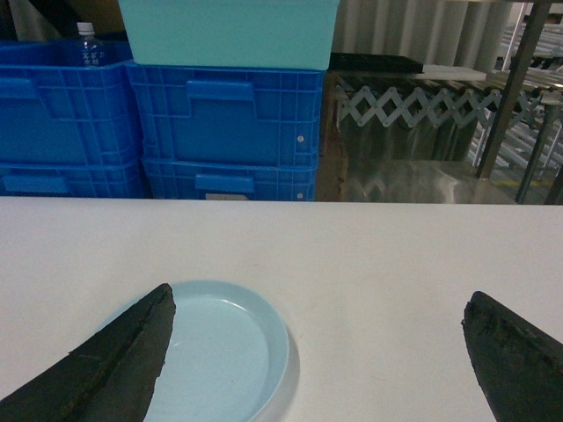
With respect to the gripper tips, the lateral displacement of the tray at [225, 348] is 70 mm left.
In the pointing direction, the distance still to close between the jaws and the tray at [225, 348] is 151 mm.
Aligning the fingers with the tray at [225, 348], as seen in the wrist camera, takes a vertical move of 204 mm down.
